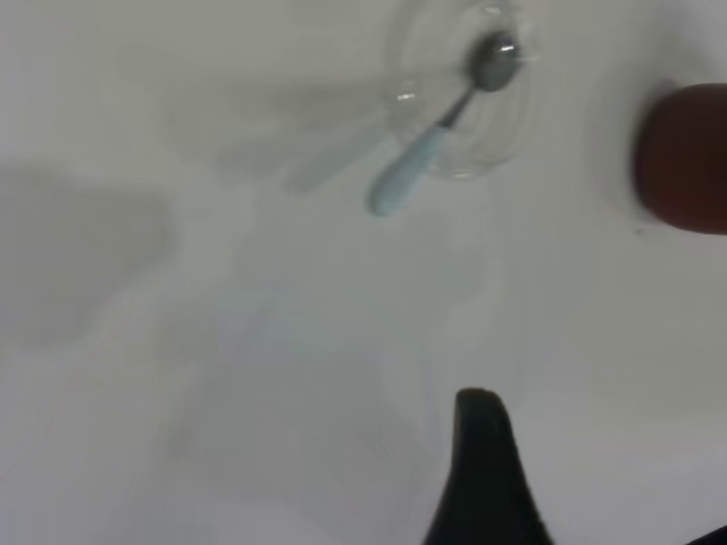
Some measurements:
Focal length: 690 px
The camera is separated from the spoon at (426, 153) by 323mm.
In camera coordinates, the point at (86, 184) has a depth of 226mm.
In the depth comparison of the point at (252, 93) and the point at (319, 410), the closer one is the point at (252, 93).
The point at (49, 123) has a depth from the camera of 216mm.
